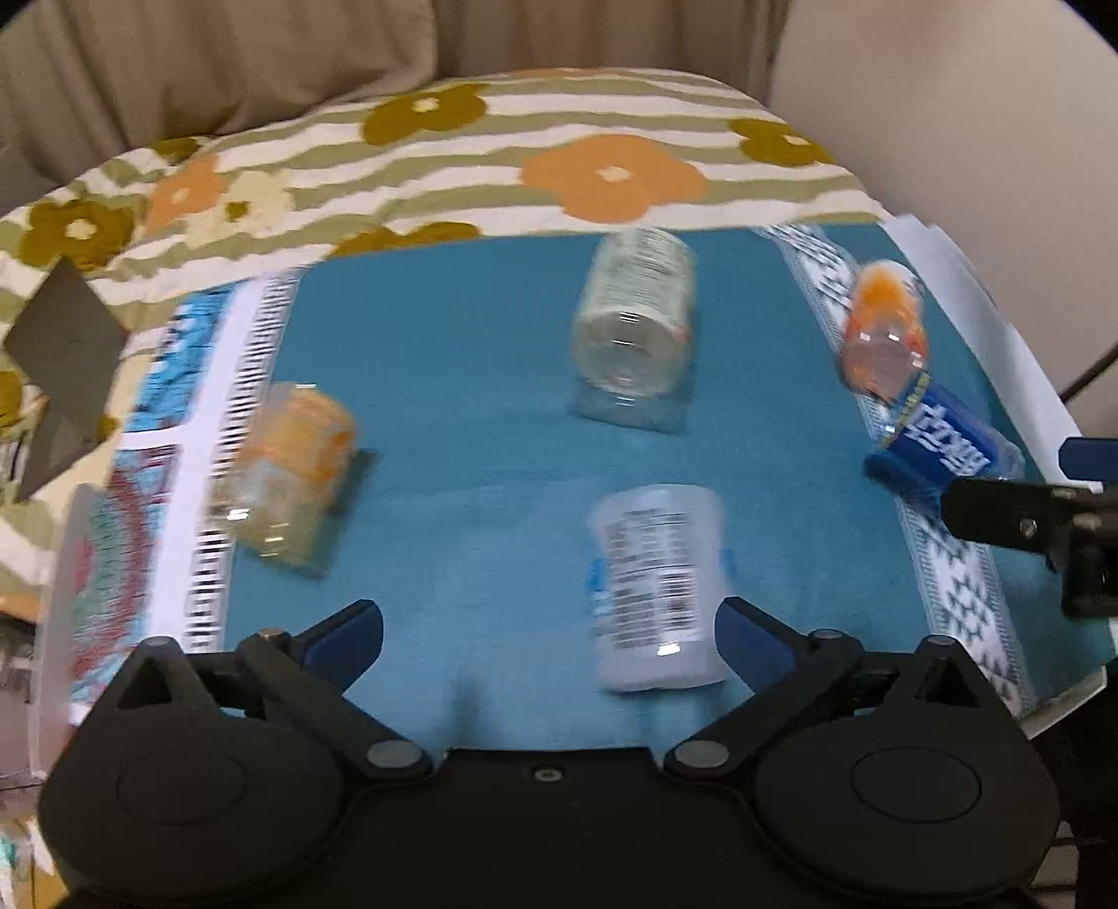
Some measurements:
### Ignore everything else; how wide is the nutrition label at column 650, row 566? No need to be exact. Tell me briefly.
Maybe 33mm.

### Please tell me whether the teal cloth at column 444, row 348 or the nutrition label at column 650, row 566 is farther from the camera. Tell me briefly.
The more distant is the teal cloth.

